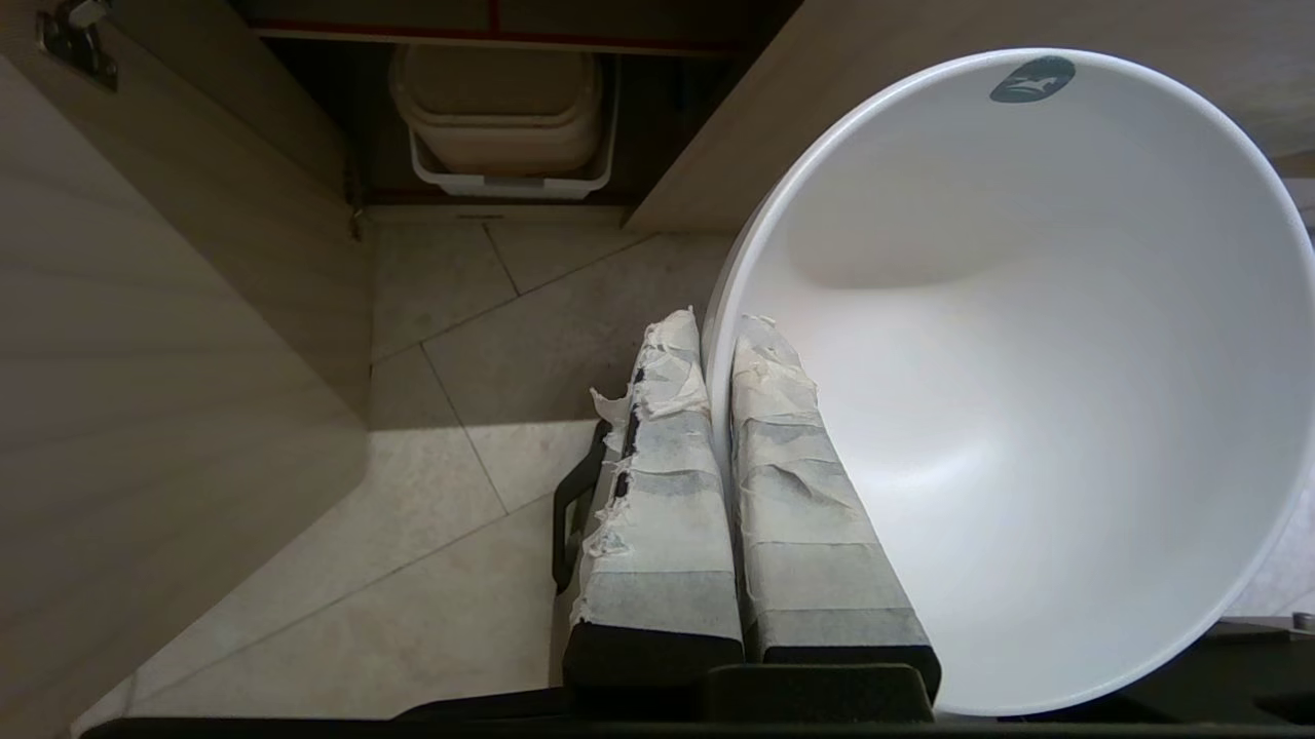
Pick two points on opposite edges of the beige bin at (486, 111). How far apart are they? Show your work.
True size: about 22.8 cm
Opposite edges: (397, 107), (600, 117)
Size in pixels = sqrt((600 - 397)^2 + (117 - 107)^2) = 203 px
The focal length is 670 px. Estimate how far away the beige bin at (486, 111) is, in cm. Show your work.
Distance from the camera = focal length * true size / size in pixels = 670 * 22.8 / 203 = 75.3 cm
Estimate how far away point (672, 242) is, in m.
1.182
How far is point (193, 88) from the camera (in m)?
0.487
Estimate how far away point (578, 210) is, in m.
1.060
